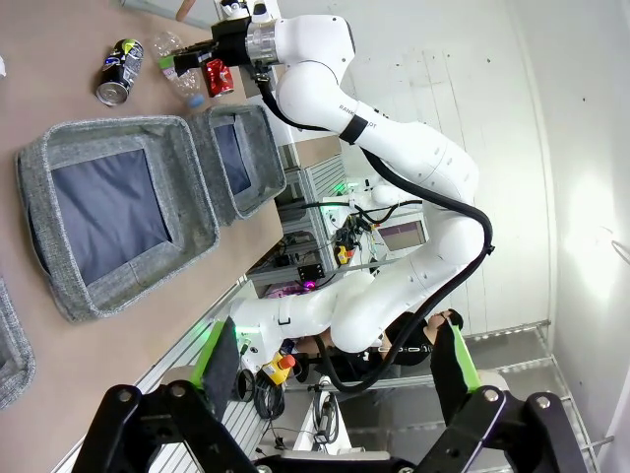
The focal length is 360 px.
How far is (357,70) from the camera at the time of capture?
2.97m

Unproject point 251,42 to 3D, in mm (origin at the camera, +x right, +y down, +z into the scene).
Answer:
(-112, -331, 530)

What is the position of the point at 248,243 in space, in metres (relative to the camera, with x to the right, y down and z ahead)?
(-0.165, 0.007, 0.837)

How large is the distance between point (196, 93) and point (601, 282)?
2.83 meters

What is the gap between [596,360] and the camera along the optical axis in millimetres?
2174

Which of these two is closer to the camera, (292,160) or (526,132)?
(292,160)

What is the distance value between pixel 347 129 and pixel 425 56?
9.259ft

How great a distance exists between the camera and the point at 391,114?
304.0 centimetres

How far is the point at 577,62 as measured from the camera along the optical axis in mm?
1771

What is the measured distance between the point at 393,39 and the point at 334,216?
6.281 ft

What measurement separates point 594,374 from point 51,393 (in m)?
3.35

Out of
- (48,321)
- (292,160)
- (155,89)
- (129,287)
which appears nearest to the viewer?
(48,321)

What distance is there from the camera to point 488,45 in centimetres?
259.8

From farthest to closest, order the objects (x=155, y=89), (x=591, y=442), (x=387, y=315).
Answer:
(x=591, y=442) > (x=387, y=315) > (x=155, y=89)

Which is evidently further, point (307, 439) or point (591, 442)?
point (591, 442)

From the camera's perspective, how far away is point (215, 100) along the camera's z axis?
0.78 metres

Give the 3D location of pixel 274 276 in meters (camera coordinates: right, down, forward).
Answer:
(-0.260, 0.211, 2.102)

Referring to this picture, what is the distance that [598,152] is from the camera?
186.2 cm

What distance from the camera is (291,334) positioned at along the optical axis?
2.960 ft

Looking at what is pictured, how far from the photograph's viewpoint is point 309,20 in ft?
1.69

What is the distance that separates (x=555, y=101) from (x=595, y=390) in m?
2.42

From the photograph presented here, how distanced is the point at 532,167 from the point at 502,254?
2.980 feet

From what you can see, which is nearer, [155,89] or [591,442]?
[155,89]
